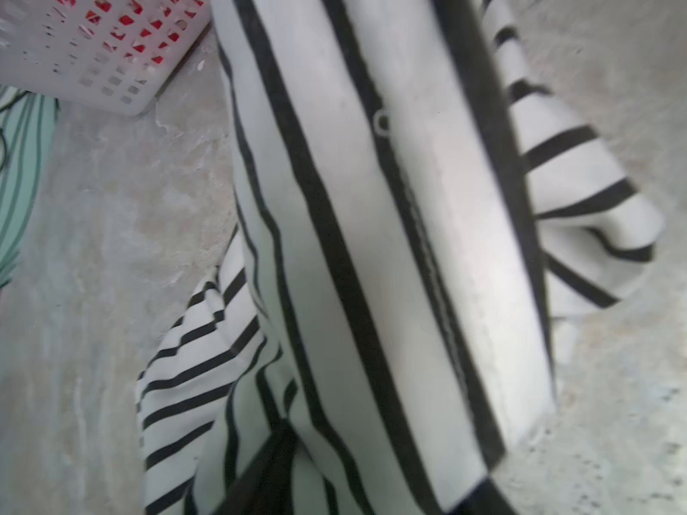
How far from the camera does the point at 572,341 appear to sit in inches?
4.04

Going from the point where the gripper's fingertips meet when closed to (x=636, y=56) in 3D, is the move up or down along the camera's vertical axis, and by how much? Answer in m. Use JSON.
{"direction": "up", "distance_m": 0.126}

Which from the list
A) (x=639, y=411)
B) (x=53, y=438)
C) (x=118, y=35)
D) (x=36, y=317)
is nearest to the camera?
(x=639, y=411)

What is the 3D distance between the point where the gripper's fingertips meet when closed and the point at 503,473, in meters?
0.064

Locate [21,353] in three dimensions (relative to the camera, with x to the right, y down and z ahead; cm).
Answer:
(-33.4, 9.4, 31.9)

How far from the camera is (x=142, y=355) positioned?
0.222m

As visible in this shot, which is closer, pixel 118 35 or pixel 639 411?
pixel 639 411

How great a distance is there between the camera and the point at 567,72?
0.117 m

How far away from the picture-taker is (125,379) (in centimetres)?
22.8

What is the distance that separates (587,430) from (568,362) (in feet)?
0.072

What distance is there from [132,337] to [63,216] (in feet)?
0.605

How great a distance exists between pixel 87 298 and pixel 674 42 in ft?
1.330

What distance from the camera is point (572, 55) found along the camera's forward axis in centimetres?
11.7

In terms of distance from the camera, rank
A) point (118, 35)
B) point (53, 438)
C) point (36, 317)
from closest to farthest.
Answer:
point (118, 35)
point (53, 438)
point (36, 317)

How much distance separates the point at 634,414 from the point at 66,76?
1.164ft

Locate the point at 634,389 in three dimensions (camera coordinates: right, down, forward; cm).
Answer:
(10.1, 4.2, 9.3)

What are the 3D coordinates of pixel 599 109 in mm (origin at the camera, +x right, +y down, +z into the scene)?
(102, -55, 110)

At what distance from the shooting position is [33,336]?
0.312 m

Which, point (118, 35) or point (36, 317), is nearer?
point (118, 35)

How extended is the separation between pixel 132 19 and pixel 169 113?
6.0cm

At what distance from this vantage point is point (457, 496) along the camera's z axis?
51 millimetres

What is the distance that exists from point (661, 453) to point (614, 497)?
2.0cm

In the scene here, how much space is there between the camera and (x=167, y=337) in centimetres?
20.0

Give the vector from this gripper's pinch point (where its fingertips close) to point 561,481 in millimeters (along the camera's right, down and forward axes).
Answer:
(74, 23, 5)

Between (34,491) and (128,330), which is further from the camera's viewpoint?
(34,491)

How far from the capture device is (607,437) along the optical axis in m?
0.094

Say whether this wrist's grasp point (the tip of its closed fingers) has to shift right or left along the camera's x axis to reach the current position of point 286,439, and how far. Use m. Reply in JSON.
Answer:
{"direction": "left", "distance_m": 0.019}
